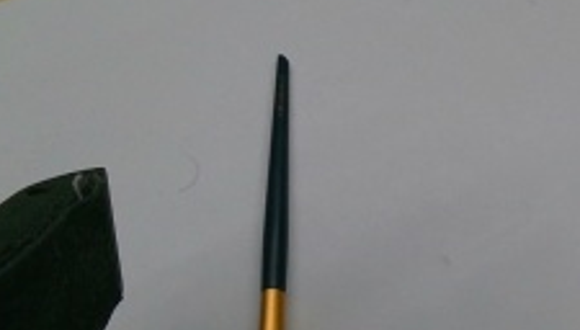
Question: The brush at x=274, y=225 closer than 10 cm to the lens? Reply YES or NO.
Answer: NO

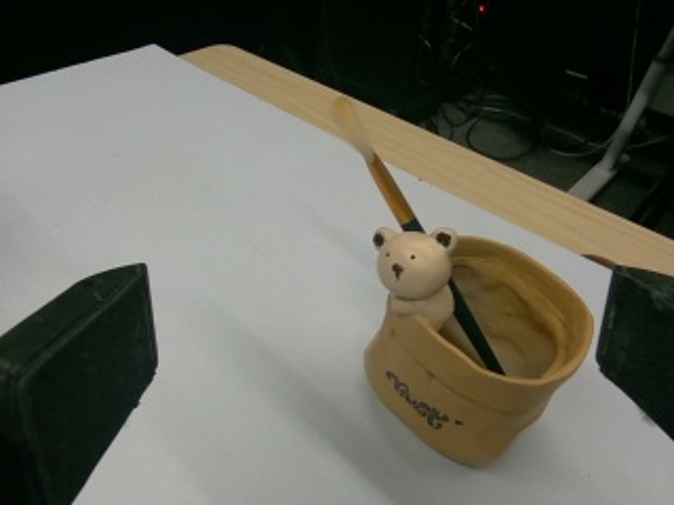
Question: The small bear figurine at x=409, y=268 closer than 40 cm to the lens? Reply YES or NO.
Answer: YES

